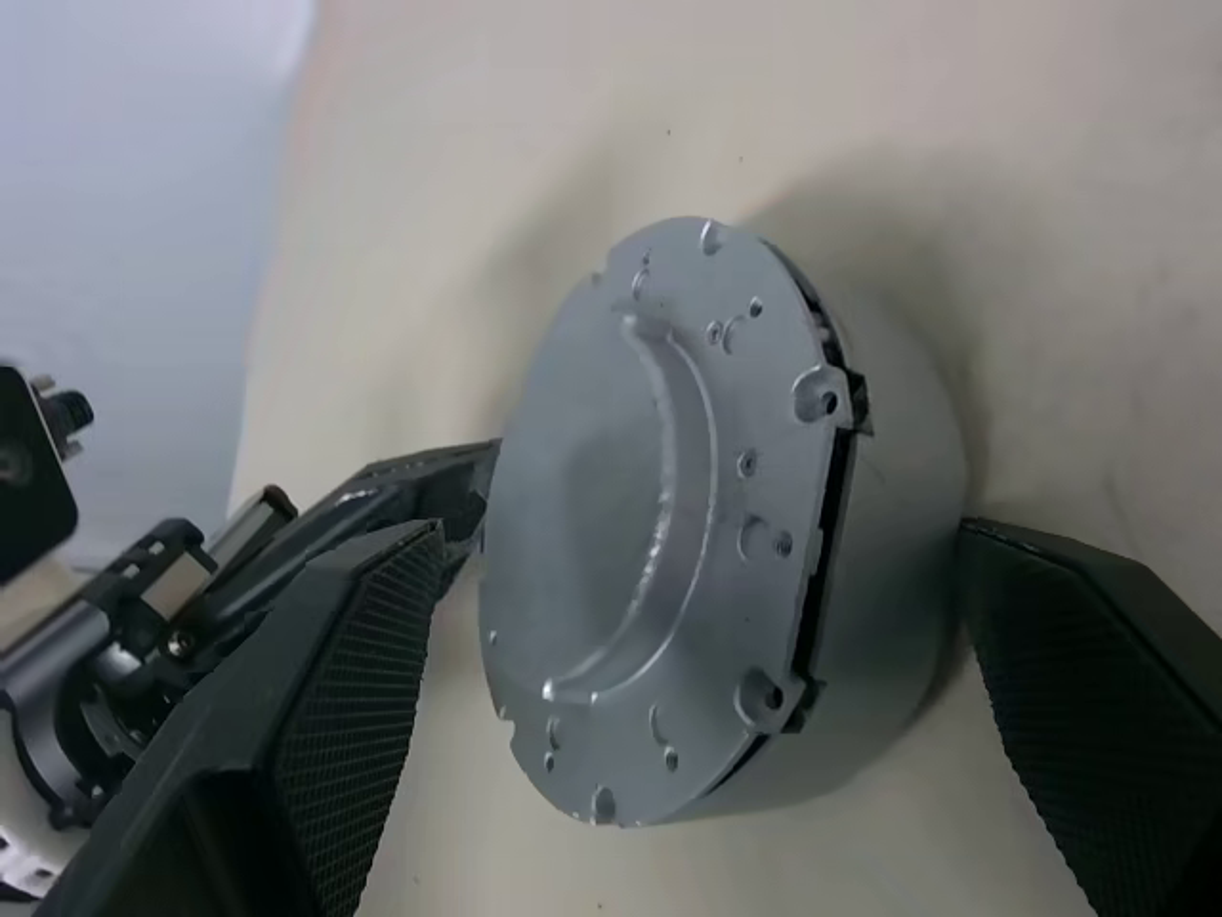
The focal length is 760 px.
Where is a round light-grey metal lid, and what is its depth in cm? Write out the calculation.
Location: (652, 535)
Endpoints: (608, 821), (710, 222)
Size in pixels = sqrt((710 - 608)**2 + (821 - 222)**2) = 608 px
Physical size ~ 8.2 cm
Distance from the camera = focal length * physical size / size in pixels = 760 * 8.2 / 608 = 10.2 cm
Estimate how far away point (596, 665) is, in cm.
10.6
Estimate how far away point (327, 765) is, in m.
0.066
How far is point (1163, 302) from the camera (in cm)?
9.1
